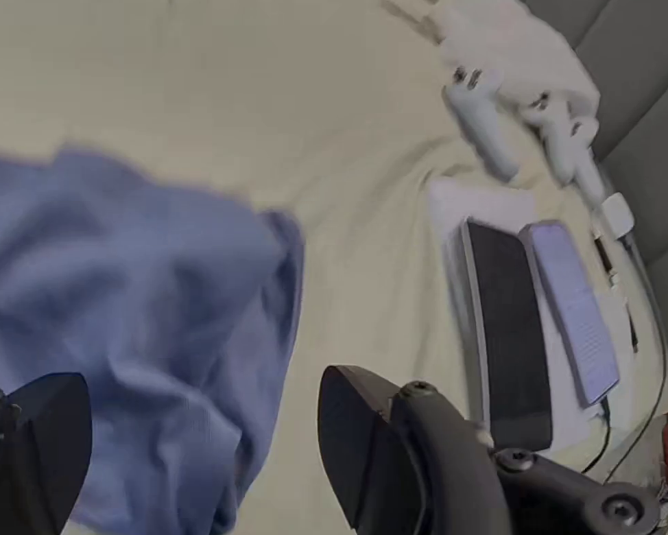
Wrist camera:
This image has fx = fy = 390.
the point at (x=224, y=180) z distance from camera (centimeters) ... 22
viewer distance to the point at (x=527, y=214) (centimeters) ... 35
the point at (x=470, y=252) distance from lens (centimeters) ... 27
farther of the point at (x=8, y=156) and the point at (x=427, y=300) ... point at (x=427, y=300)
measured depth of the point at (x=361, y=151) (centimeters) ... 29
the point at (x=1, y=88) depth from viewpoint (centimeters) ... 17
